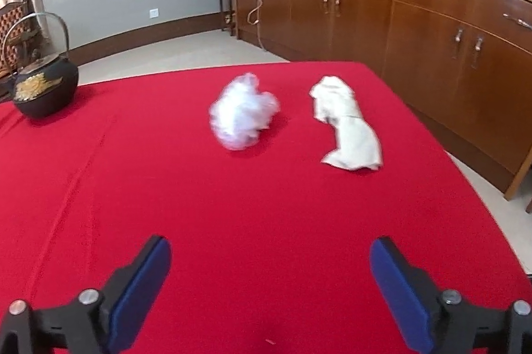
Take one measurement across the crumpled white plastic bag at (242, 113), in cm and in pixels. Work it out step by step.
Physical size: about 6.1 cm
Opposite edges: (221, 92), (260, 131)
Size in the image = sqrt((260 - 221)^2 + (131 - 92)^2) = 55 px
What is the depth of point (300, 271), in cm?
18.8
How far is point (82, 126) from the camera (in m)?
0.355
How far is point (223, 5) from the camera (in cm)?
239.4
